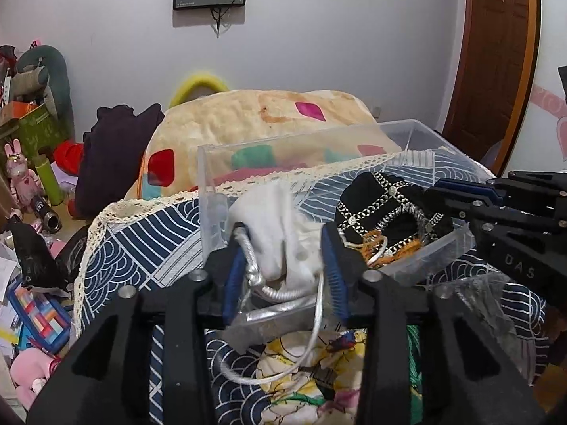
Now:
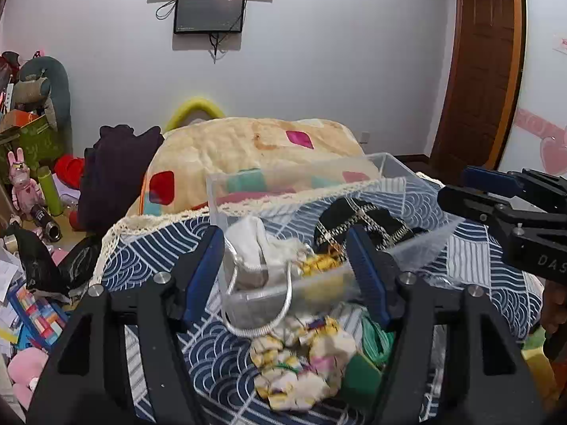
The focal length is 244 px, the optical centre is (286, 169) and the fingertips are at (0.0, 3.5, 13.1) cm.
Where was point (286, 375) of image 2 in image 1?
[303, 410]
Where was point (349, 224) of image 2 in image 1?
[378, 204]
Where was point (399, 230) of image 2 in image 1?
[437, 212]
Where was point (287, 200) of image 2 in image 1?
[300, 175]
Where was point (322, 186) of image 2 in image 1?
[338, 160]
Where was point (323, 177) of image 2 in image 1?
[337, 151]
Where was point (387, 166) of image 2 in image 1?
[415, 136]
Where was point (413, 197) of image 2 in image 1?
[444, 172]
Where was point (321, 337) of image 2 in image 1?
[349, 361]
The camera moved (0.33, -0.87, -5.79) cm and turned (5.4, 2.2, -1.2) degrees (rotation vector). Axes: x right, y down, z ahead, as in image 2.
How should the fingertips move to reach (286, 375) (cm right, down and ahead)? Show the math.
Same point in image 1: (303, 410)
Lens distortion: too large to triangulate
Depth by eye ≈ 12.8 cm
Right of the camera ≈ 0.0 cm
Down from the camera ≈ 14.8 cm
From the fingertips = (right, down, depth) − fingertips = (0.0, 14.8, 12.8) − (0.0, 3.5, 13.1) = (0.0, 11.3, -0.3) cm
If I closed now, would that point be between the fingertips? no
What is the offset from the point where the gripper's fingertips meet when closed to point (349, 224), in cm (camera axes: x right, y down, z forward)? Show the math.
Same point in image 1: (378, 204)
Lens distortion: too large to triangulate
Depth by eye ≈ 26.7 cm
Right of the camera ≈ 7.1 cm
Down from the camera ≈ 6.3 cm
From the fingertips = (right, down, depth) − fingertips = (7.1, 6.3, 26.7) − (0.0, 3.5, 13.1) = (7.1, 2.8, 13.6) cm
If I closed now, would that point be between the fingertips? no
